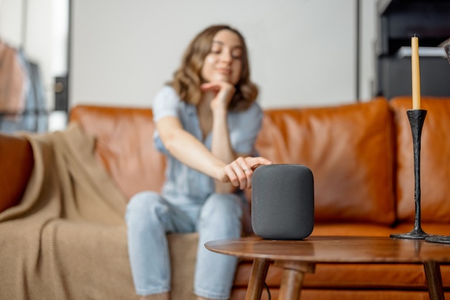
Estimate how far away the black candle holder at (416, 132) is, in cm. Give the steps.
Edge pixels: (409, 110), (409, 239)
Actual span ≈ 22.8 cm
Span in pixels = 239 - 110 = 129 px
Focal length ≈ 570 px
Distance = focal length × actual span / span in pixels = 570 × 22.8 / 129 = 100.7 cm
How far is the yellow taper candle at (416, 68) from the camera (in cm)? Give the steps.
Edge pixels: (414, 35), (416, 109)
Actual span ≈ 13.1 cm
Span in pixels = √((416 - 414)² + (109 - 35)²) = 74 px
Distance = focal length × actual span / span in pixels = 570 × 13.1 / 74 = 100.9 cm
